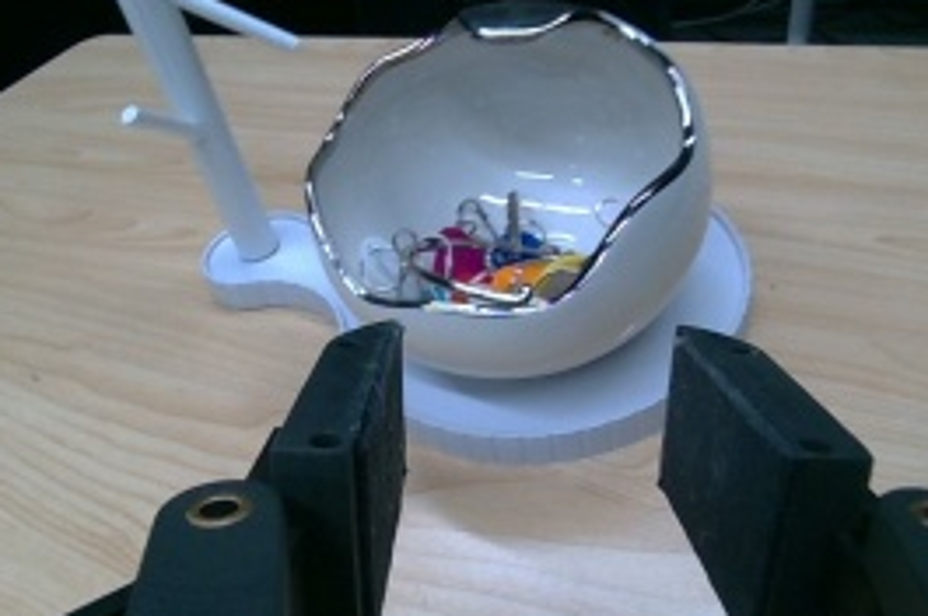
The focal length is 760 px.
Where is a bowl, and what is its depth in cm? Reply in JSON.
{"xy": [509, 187], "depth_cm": 31.8}
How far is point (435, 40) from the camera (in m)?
0.272
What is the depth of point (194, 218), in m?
0.434
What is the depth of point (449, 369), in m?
0.252
